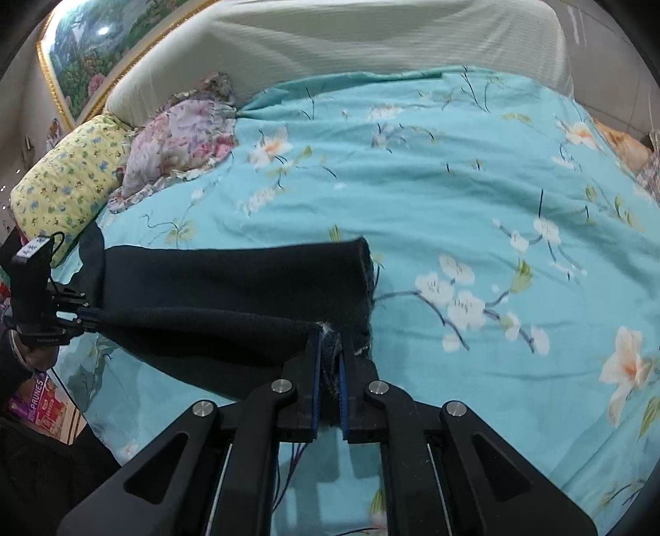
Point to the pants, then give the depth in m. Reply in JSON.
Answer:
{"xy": [231, 285], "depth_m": 0.178}

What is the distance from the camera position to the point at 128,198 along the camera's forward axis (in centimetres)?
53.3

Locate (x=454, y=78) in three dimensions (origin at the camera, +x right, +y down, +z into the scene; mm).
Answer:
(247, -376, 337)

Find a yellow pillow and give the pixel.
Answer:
[62,186]

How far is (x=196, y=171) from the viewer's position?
472mm

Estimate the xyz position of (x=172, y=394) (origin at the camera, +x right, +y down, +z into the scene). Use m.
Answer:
(-0.126, 0.100, 0.162)

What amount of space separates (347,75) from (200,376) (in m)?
0.578

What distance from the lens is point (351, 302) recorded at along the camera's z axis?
0.139 meters

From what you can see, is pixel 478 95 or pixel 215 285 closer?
pixel 215 285

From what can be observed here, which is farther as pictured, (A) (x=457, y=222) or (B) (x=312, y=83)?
(B) (x=312, y=83)

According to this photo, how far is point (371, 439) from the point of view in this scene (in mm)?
66

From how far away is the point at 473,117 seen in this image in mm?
302

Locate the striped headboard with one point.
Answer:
[371,45]

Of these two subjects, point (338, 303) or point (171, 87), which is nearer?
point (338, 303)

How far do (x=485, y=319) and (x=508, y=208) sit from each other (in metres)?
0.116

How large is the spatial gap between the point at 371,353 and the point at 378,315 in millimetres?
26

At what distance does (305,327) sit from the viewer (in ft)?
0.443

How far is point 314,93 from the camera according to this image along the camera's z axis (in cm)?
47.1

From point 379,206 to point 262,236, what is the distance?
0.394 feet

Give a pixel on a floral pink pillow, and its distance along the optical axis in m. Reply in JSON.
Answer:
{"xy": [182, 140], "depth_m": 0.470}

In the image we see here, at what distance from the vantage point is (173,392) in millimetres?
164
